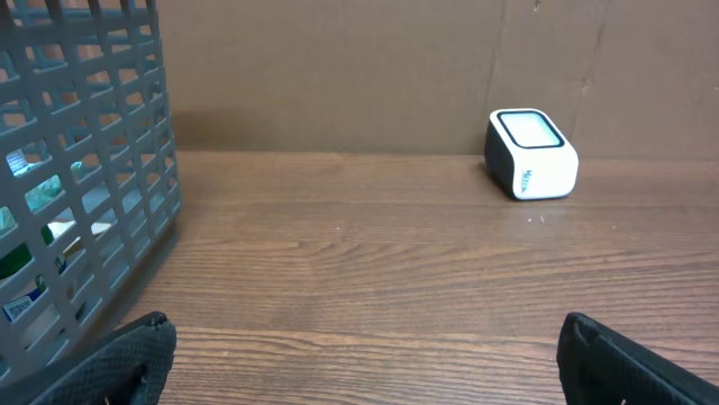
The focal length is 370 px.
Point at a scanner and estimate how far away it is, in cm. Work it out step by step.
Location: (530, 153)
Edge pixels: (484, 154), (578, 154)
Apparent span = 578 - 484 = 94 px
Actual span ≈ 12.0 cm
Distance = focal length * actual span / apparent span = 370 * 12.0 / 94 = 47.2 cm
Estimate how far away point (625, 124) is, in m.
0.574
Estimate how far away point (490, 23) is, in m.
0.513
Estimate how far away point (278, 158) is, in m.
0.598
